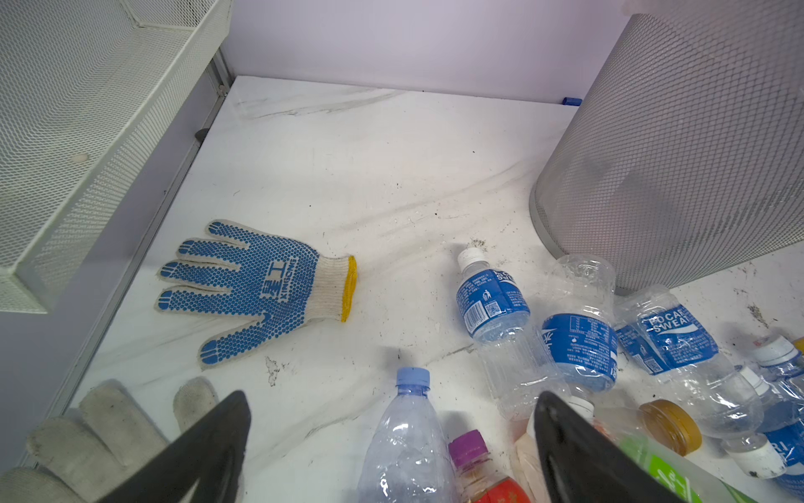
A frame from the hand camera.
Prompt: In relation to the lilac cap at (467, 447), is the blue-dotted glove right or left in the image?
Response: left

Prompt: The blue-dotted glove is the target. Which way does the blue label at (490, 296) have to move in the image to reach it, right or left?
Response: left

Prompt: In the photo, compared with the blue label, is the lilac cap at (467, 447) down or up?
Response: down

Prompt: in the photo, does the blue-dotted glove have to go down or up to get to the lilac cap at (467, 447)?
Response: down

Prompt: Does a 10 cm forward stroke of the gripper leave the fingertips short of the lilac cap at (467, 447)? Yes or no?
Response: no

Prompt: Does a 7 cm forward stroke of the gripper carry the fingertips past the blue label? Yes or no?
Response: no

